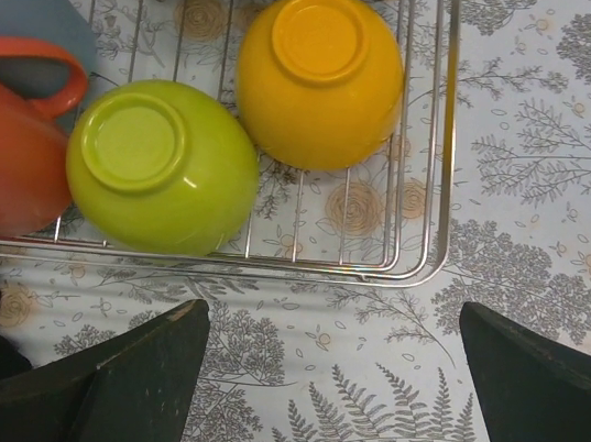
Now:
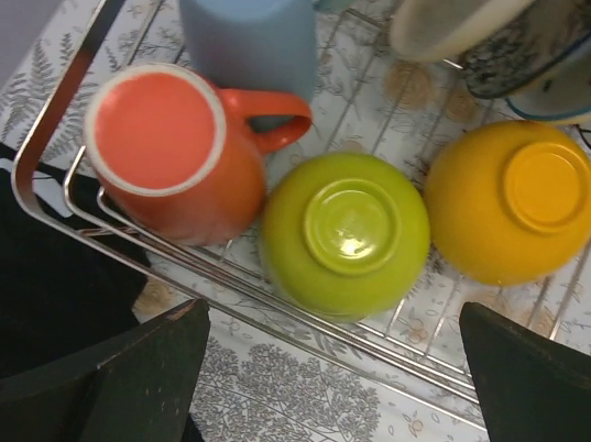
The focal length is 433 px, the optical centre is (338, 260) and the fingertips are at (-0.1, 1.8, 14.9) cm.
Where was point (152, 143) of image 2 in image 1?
out of view
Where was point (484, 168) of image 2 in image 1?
[261, 52]
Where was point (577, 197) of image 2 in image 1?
[354, 30]
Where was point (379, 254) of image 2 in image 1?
[173, 160]
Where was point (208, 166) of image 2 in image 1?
out of view
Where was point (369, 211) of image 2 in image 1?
[149, 124]
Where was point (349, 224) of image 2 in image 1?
[133, 143]
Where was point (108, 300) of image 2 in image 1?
out of view
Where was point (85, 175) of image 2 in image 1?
out of view
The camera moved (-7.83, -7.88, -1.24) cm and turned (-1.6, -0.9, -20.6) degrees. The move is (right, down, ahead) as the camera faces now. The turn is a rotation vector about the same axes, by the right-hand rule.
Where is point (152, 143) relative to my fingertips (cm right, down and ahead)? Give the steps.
In image 1: out of view, so can't triangulate
Depth by eye ≈ 17.6 cm
Right of the camera = (x − centre x) × depth ÷ focal length = (152 − 338) × 17.6 ÷ 433 = -7.6 cm
Down from the camera = (y − centre y) × depth ÷ focal length = (143 − 260) × 17.6 ÷ 433 = -4.8 cm
Offset = (right, down, depth) − fingertips = (-7.6, -4.8, 17.6) − (-0.1, 1.8, 14.9) = (-7.5, -6.6, 2.7) cm
Between the fingers? no
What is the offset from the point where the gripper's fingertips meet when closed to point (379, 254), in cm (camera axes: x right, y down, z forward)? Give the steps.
In image 1: (173, 160)
Lens distortion: small
Without the rotation = (173, 160) rotated by (1.6, 0.9, 20.6) degrees = (227, 97)
Parallax in y = 97 − 254 = -157 px
Pixels from centre = 97 − 260 = -163 px
Depth = (focal length × move down − pixels from centre × move ahead) ÷ parallax = (433 × (-7.88) − (-163) × (-1.24)) ÷ (-157) = (-3412.04 − 202.12) ÷ (-157) = -3614.16 ÷ (-157) = 23.0 cm
Right of the camera = (x − centre x) × depth ÷ focal length = (379 − 338) × 23.0 ÷ 433 = 2.2 cm
Down from the camera = (y − centre y) × depth ÷ focal length = (254 − 260) × 23.0 ÷ 433 = -0.3 cm
Offset = (right, down, depth) − fingertips = (2.2, -0.3, 23.0) − (-0.1, 1.8, 14.9) = (2.3, -2.1, 8.1) cm
Between the fingers? no
